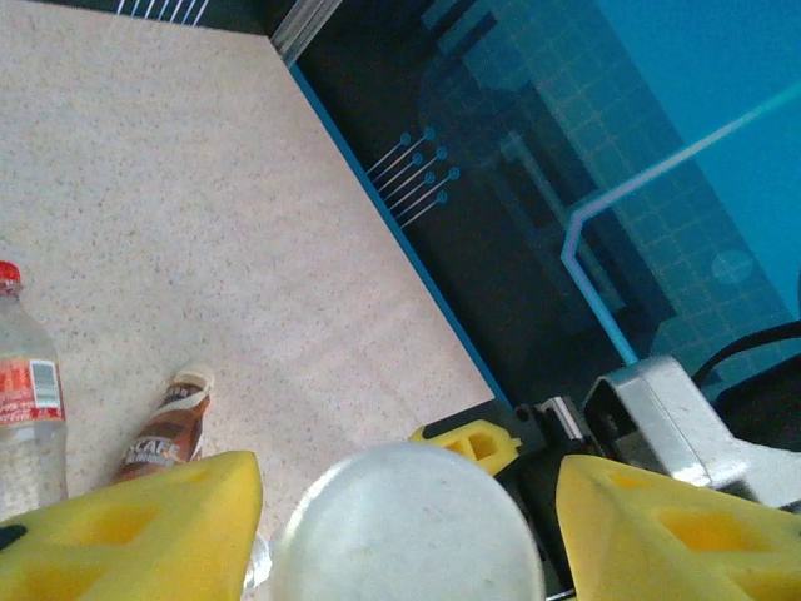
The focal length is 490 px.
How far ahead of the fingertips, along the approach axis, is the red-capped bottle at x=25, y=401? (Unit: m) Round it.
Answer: ~0.18 meters
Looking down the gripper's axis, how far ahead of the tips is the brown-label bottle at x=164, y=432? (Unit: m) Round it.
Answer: ~0.22 meters
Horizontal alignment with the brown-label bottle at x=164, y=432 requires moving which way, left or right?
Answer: Left
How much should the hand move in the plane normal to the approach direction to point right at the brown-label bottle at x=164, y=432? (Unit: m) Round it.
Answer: Left: 0.19 meters and down: 0.19 meters
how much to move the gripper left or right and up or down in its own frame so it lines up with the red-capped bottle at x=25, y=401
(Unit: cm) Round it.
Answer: Left: 25 centimeters and down: 13 centimeters
